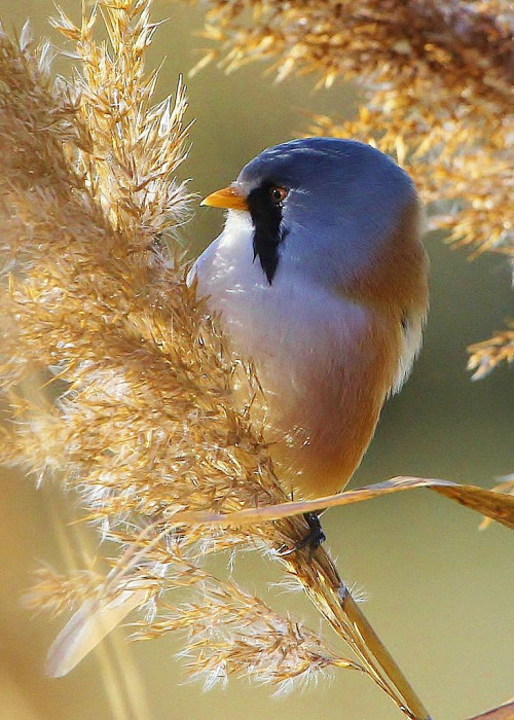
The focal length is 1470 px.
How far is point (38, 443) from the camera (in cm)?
24.4
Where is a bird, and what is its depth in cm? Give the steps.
Position in the image: (305, 318)
Opposite edges: (59, 676), (375, 149)
Size in pixels = sqrt((375 - 59)^2 + (676 - 149)^2) = 614 px
Physical size: about 13.5 cm
Depth = focal length * physical size / size in pixels = 1470 * 13.5 / 614 = 32.3 cm
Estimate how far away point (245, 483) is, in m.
0.26
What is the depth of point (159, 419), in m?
0.25
